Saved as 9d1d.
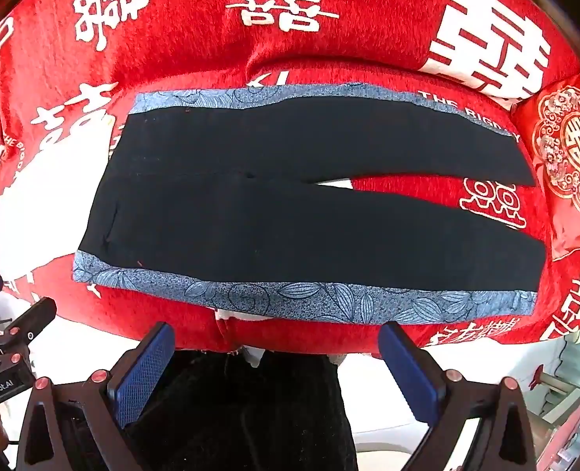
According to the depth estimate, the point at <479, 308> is twenty-eight centimetres from the camera.
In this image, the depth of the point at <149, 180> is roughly thirty-two centimetres.
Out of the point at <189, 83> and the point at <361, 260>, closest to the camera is the point at <361, 260>.
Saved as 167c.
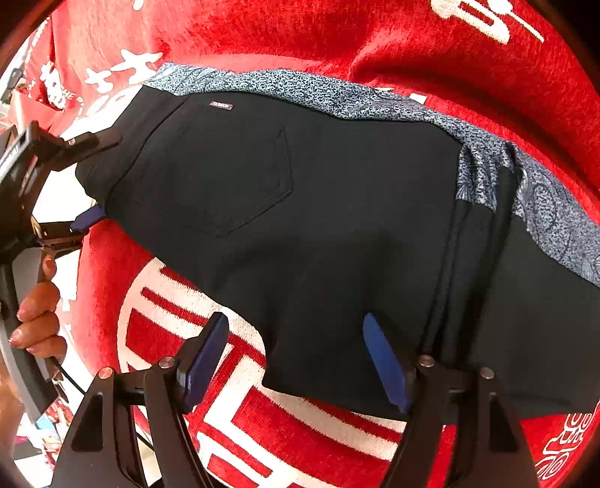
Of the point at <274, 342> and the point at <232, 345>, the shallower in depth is the point at <274, 342>.
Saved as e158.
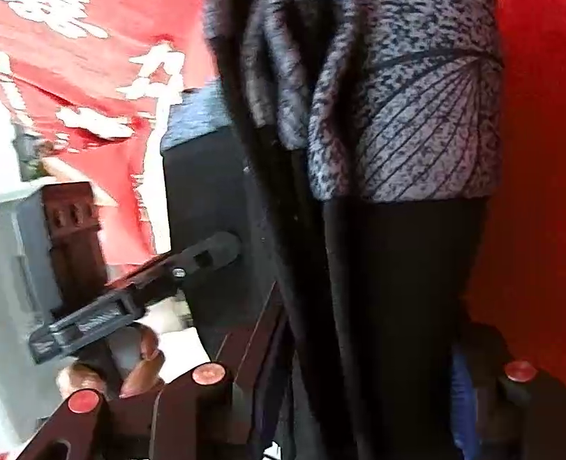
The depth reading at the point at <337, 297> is nine centimetres.
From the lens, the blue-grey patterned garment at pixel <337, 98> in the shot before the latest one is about fourteen centimetres away.
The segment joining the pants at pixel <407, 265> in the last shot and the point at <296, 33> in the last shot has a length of five centimetres.
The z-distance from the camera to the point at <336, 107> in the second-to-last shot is fourteen centimetres.
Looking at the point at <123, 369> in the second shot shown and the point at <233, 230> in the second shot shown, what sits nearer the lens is the point at <233, 230> in the second shot shown.
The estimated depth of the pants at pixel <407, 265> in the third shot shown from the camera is nine centimetres.
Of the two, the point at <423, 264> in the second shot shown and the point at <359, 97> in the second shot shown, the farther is the point at <359, 97> in the second shot shown.
